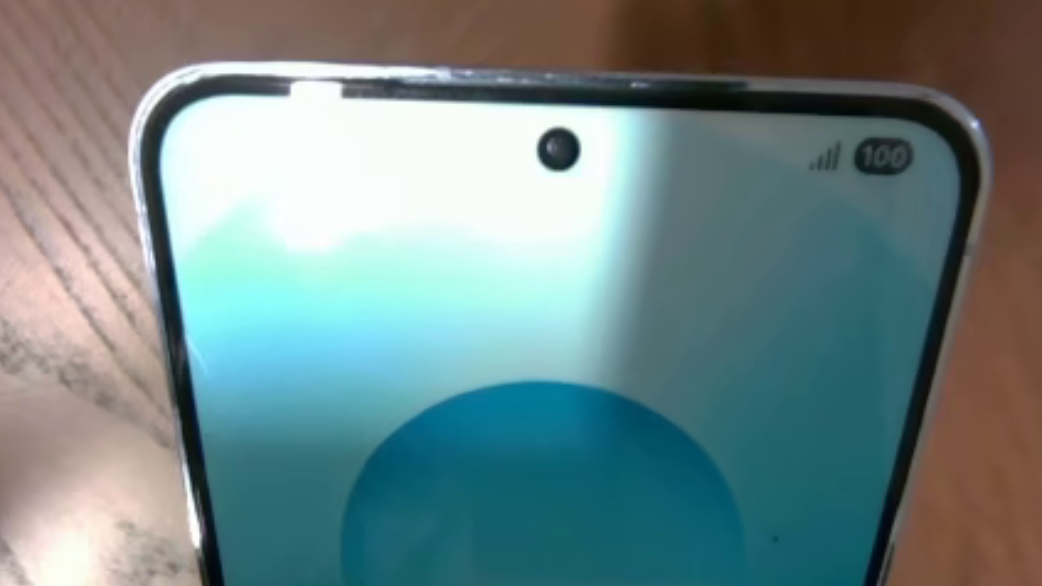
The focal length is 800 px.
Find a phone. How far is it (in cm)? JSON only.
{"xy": [557, 299], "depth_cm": 7.0}
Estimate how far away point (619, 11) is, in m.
0.220
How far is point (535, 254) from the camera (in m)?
0.069
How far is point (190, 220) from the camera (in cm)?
6.9
